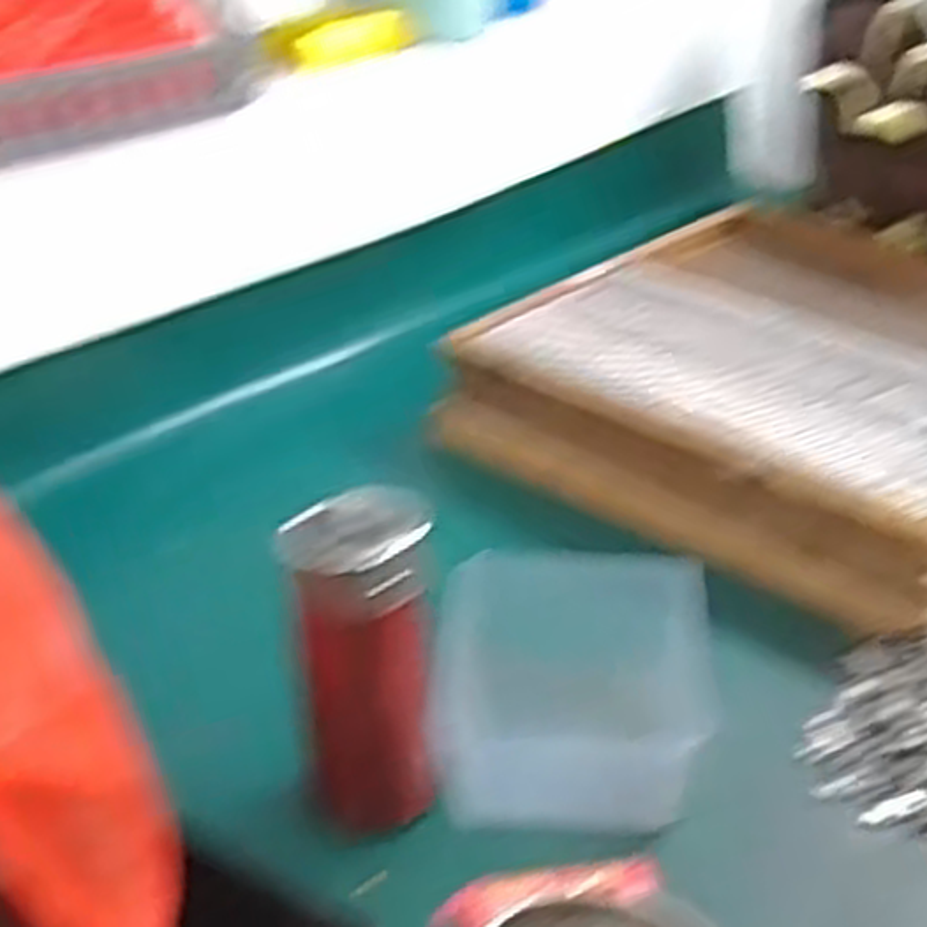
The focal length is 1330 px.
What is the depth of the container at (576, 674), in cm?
69.0
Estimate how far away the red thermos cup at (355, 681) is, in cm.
64.1
